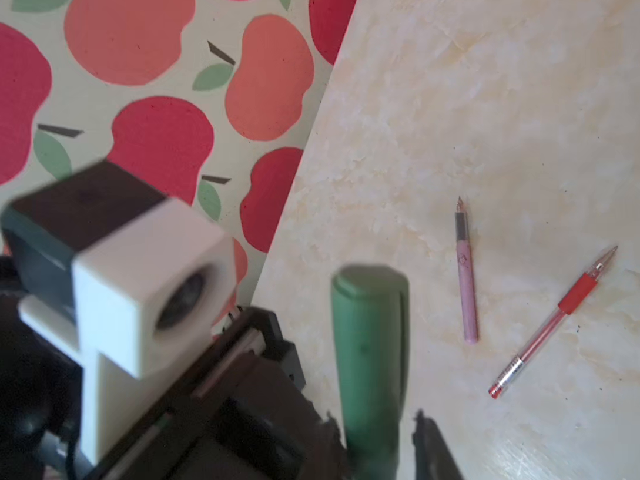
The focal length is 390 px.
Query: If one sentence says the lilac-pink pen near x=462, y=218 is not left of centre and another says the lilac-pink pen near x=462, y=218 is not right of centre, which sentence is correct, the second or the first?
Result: The first.
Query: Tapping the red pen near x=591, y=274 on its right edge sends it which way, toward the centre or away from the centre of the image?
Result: Toward the centre.
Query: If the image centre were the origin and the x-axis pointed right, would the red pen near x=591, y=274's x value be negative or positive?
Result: Positive.
